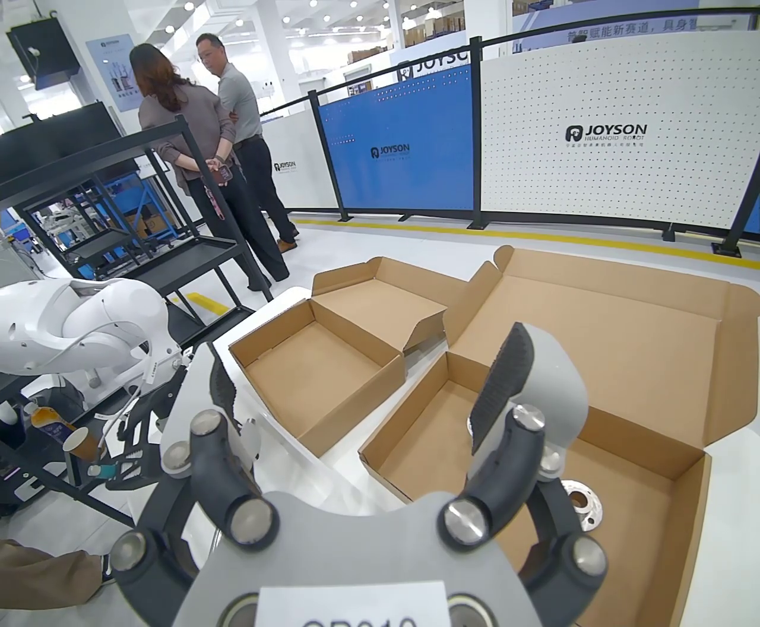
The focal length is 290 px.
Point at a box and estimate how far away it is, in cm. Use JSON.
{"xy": [320, 373], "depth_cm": 55.4}
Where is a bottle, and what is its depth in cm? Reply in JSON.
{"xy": [51, 423], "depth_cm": 66.0}
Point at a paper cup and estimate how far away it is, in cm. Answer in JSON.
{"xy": [80, 443], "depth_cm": 65.7}
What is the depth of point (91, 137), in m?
2.13
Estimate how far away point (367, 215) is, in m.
2.84
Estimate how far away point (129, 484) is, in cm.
27.8
